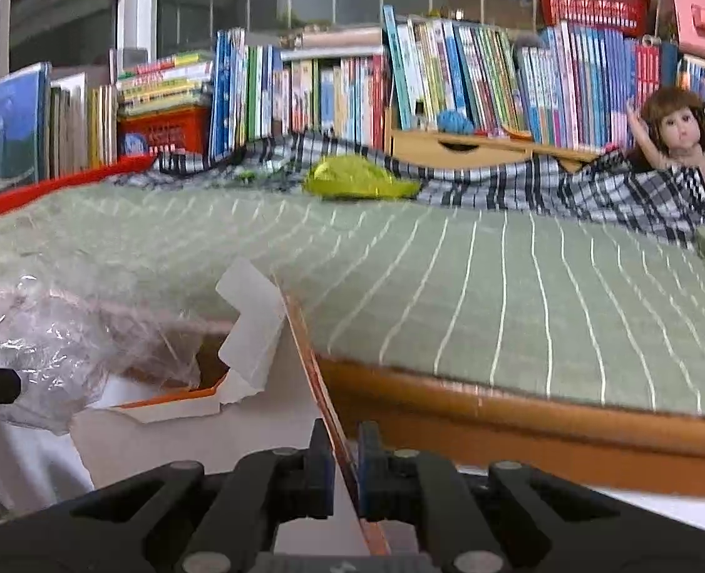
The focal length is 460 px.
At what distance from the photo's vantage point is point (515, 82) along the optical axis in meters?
0.753

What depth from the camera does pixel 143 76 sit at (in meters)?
0.872

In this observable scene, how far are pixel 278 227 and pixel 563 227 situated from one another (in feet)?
1.010

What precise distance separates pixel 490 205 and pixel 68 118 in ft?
2.524

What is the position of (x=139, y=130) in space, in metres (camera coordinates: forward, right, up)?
(0.894, -0.456, 0.343)

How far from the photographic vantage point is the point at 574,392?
21.4 centimetres

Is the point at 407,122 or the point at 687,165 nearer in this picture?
the point at 687,165

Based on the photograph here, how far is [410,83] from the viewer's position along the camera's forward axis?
80.6cm

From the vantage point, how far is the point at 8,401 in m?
0.185

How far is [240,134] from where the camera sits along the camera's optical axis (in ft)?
2.871

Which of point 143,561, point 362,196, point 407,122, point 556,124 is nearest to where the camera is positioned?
point 143,561

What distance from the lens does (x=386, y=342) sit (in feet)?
0.848

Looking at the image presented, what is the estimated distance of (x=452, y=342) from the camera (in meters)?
0.260

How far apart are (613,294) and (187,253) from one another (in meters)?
0.366

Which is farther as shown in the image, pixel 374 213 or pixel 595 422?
pixel 374 213

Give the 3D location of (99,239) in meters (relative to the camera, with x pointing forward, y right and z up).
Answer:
(0.449, -0.271, 0.054)

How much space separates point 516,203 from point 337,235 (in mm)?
303

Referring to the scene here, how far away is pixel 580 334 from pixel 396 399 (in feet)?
0.423

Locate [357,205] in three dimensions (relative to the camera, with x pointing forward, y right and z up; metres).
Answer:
(0.541, 0.006, 0.094)

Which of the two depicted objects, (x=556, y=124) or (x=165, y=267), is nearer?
(x=165, y=267)

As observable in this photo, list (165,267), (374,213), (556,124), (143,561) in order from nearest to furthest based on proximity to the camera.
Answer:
(143,561)
(165,267)
(374,213)
(556,124)

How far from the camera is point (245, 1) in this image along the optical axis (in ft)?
3.464

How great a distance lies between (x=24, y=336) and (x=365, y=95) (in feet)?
2.409
